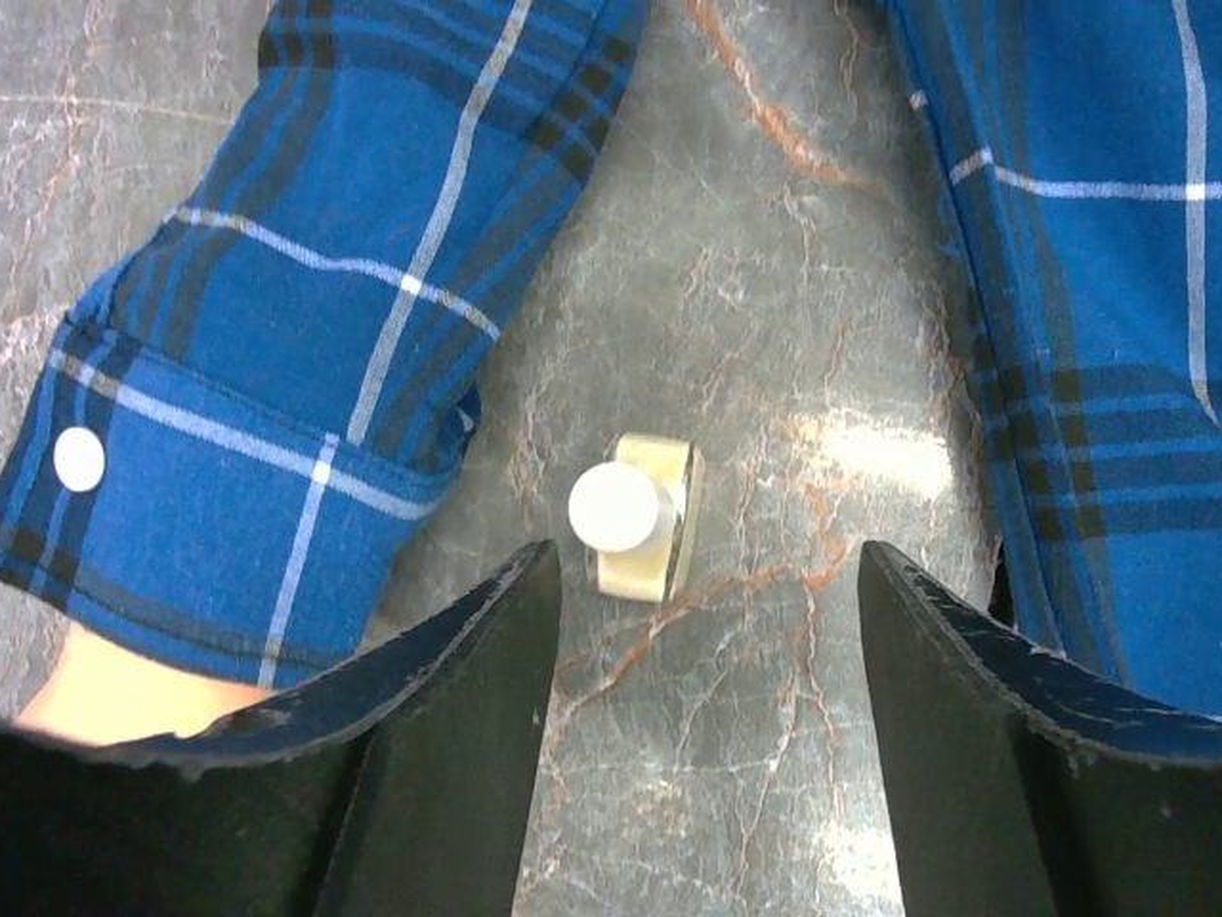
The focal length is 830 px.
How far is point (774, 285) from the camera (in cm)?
21.3
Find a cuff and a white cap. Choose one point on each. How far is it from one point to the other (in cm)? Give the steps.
Cuff: pixel (264, 440), depth ≈ 16.0 cm
White cap: pixel (636, 522), depth ≈ 14.1 cm
Difference in the image plane ≈ 7.6 cm
Depth difference = 16.0 - 14.1 = 1.9 cm
Distance = √(difference in the image plane² + depth difference²) = √(7.6² + 1.9²) = 7.8 cm
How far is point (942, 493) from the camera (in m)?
0.205
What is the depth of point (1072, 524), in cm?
17.2
